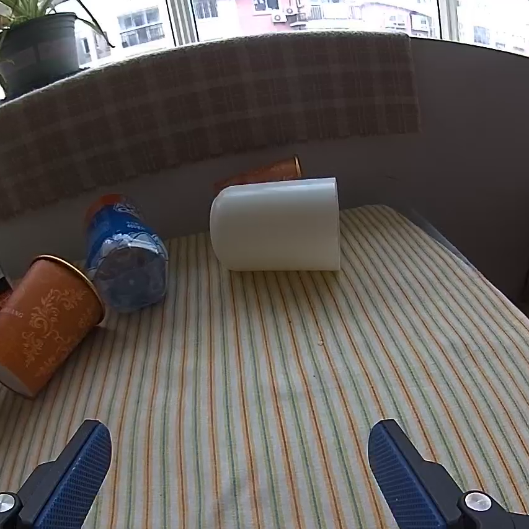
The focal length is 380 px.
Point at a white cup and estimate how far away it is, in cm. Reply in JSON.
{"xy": [280, 224], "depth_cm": 26.7}
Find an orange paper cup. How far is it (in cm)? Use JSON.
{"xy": [53, 308], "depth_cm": 23.1}
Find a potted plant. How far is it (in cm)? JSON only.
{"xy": [28, 39], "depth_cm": 35.2}
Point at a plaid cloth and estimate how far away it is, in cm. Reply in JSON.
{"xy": [111, 123], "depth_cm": 34.1}
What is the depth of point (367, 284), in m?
0.278
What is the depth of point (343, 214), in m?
0.373
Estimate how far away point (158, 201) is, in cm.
40.2
